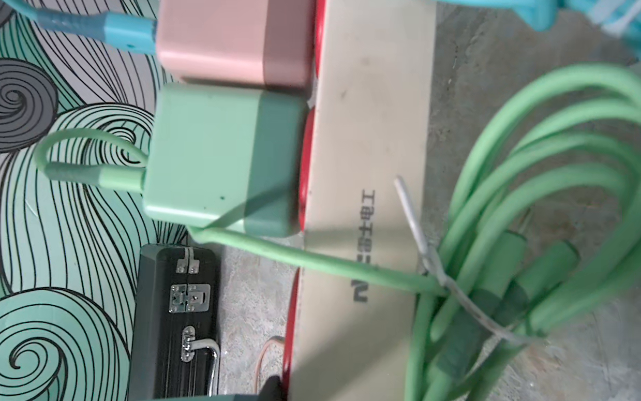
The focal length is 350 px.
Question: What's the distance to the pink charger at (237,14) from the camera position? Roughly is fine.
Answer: Approximately 91 mm

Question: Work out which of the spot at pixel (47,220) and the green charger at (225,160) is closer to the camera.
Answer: The green charger at (225,160)

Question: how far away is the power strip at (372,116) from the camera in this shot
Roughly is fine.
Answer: Approximately 84 mm

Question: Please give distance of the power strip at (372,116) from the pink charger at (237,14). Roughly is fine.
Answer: Approximately 43 mm

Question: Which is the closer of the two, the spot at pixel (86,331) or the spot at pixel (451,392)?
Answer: The spot at pixel (451,392)

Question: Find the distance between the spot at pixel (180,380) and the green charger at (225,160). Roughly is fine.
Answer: Approximately 378 mm

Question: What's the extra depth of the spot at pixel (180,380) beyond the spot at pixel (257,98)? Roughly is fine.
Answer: Approximately 301 mm

